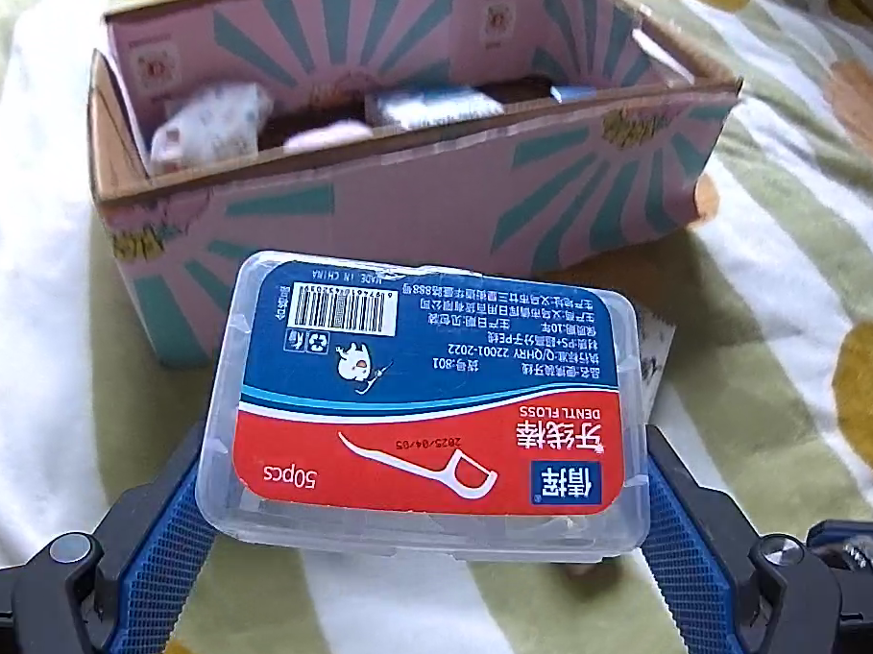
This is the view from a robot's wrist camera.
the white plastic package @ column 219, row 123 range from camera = 29.7 centimeters.
